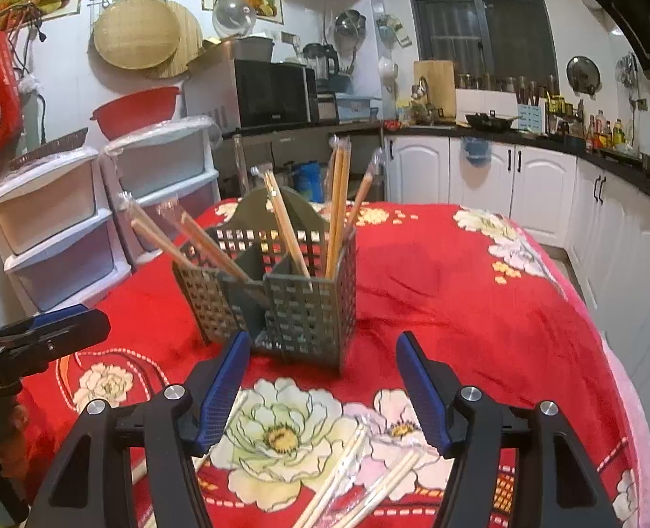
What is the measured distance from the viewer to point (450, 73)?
166.0cm

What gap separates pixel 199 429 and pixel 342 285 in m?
0.179

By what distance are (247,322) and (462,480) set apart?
0.259 m

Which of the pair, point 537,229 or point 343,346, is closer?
point 343,346

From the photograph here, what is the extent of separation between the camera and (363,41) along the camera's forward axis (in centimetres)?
161.8

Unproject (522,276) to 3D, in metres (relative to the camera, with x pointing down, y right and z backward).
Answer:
(0.017, 0.289, -0.346)

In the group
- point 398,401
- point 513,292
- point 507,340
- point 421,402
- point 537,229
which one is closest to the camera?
point 421,402

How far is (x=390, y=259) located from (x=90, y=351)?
1.540 ft

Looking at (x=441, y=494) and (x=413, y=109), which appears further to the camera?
(x=413, y=109)

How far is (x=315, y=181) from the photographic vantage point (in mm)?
1197

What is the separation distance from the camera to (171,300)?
0.392 m

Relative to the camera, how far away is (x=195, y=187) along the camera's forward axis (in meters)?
0.739

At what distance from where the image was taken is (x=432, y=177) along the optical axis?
5.398 ft

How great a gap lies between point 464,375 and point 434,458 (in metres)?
0.090

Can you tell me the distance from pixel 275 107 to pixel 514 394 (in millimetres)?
1071

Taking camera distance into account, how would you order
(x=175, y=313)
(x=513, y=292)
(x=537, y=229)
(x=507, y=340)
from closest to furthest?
(x=507, y=340) < (x=513, y=292) < (x=175, y=313) < (x=537, y=229)

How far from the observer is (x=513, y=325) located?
0.268m

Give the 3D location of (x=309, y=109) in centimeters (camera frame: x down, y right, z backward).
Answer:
(-65.8, -6.5, -109.6)

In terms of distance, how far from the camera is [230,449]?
0.621 ft

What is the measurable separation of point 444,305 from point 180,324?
33.6 cm

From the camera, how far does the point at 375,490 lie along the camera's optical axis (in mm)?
152

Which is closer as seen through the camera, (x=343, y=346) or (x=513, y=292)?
(x=343, y=346)

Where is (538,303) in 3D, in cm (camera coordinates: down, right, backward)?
(4.9, 26.8, -28.4)
